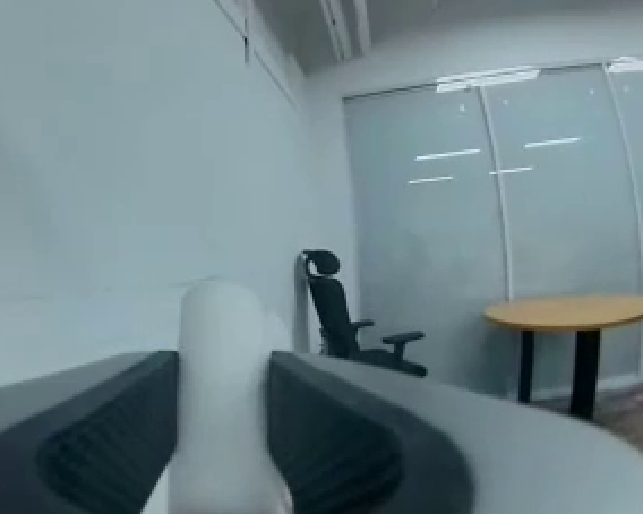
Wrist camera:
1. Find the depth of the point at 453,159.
8.1 feet
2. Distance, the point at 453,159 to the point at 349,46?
3.9 feet
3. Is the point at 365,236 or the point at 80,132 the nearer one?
The point at 80,132
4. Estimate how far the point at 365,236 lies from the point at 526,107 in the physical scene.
5.1 feet
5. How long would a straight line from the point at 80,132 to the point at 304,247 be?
5.9 feet
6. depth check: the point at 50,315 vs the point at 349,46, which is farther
The point at 349,46
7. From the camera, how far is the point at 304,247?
7.5 feet
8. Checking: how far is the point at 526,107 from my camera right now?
7.7 feet
